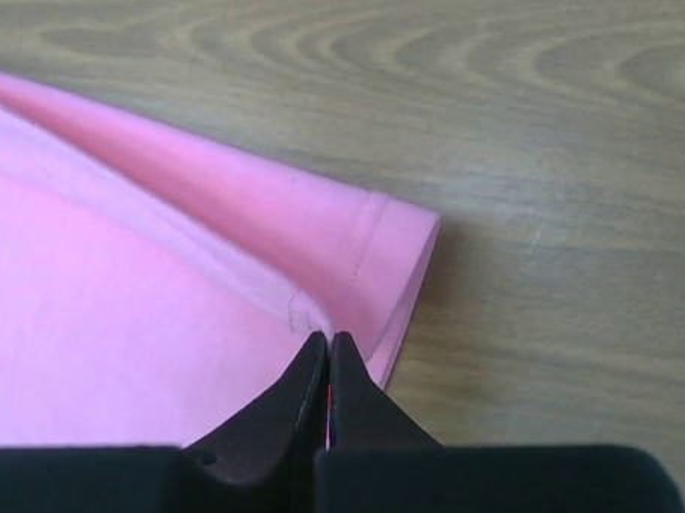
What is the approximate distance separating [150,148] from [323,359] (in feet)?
0.392

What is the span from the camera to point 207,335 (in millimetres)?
210

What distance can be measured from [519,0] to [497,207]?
0.221 ft

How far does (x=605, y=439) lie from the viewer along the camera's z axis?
0.190 meters

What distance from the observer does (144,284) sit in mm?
215

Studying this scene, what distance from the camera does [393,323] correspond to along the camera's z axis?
0.196 meters

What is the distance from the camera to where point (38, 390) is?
22.3 cm

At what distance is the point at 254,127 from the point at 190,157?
2.4 cm

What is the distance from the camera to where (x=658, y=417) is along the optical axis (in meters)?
0.187

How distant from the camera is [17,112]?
0.213 meters

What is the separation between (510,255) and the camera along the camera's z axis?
0.195m

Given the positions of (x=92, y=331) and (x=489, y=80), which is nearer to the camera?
(x=489, y=80)

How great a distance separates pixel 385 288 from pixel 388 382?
0.113 feet

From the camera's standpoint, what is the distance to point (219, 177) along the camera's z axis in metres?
0.203

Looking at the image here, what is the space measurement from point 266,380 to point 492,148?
109 mm

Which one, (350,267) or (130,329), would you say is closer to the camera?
(350,267)

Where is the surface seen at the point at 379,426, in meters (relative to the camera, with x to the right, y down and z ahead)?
(0.005, 0.025, 0.088)

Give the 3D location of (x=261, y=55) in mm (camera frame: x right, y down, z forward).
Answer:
(-28, -70, 208)

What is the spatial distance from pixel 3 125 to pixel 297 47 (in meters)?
0.107

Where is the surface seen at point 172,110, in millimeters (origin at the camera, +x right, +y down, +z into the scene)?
(-60, -52, 214)
